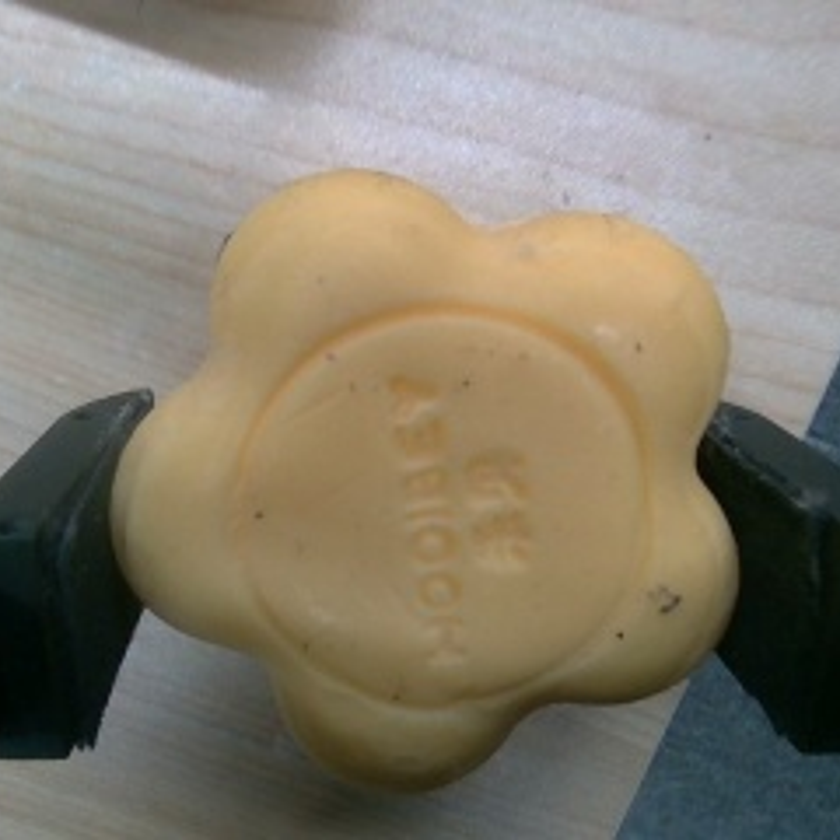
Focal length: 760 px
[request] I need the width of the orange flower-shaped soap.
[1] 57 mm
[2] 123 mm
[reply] 1
